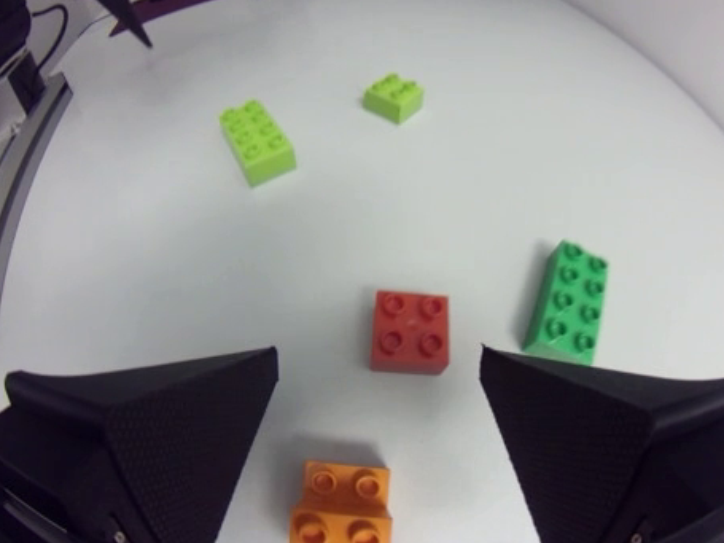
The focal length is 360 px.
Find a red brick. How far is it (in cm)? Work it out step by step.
Pixel: (411, 328)
Edges: (373, 330), (449, 335)
Apparent span = √((449 - 373)² + (335 - 330)²) = 76 px
Physical span ≈ 3.1 cm
Depth = focal length × physical span / apparent span = 360 × 3.1 / 76 = 14.7 cm
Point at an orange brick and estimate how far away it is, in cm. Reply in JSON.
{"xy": [342, 508], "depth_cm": 9.8}
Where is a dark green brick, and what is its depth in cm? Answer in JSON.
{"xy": [570, 293], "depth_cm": 15.7}
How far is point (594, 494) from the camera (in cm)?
5.2
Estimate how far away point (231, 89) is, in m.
0.265
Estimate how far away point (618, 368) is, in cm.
16.0
